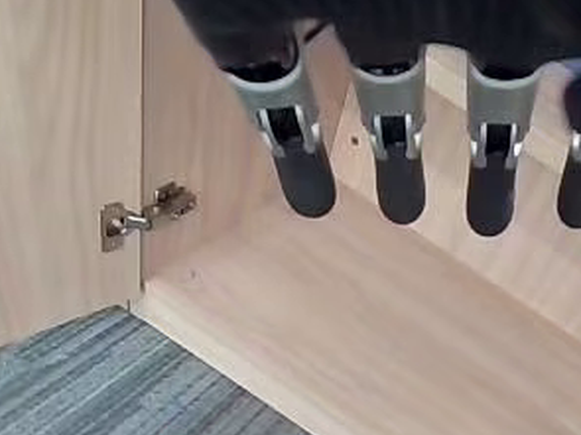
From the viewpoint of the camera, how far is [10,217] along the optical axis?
488mm

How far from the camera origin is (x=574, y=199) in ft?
0.542

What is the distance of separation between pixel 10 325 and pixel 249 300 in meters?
0.197

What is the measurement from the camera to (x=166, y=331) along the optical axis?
24.85 inches

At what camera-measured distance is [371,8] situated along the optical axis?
0.266 ft

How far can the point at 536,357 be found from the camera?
63.1cm

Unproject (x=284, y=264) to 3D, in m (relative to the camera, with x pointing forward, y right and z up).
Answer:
(0.678, -0.006, -0.051)

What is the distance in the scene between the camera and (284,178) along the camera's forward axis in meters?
0.170

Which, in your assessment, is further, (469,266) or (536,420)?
(469,266)

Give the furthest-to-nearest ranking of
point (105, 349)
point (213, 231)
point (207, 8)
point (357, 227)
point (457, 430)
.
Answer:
1. point (357, 227)
2. point (213, 231)
3. point (105, 349)
4. point (457, 430)
5. point (207, 8)

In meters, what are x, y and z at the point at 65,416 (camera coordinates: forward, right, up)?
(0.549, -0.188, -0.170)

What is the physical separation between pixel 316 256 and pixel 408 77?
54.6 cm

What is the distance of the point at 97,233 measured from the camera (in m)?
0.547

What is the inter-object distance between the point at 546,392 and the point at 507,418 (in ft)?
0.223

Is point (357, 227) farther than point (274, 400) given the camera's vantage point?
Yes

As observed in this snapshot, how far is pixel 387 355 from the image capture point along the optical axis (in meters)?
0.598

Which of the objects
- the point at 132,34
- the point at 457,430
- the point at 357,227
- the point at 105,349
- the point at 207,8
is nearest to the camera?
the point at 207,8

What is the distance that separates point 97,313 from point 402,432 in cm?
32.0

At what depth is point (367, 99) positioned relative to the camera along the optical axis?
16.6 cm

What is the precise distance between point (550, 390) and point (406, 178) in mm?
510

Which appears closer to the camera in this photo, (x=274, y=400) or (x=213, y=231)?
(x=274, y=400)

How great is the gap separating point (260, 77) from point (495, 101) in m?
0.054

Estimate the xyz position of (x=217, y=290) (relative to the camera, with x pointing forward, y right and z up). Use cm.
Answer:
(63.0, -7.0, -7.3)
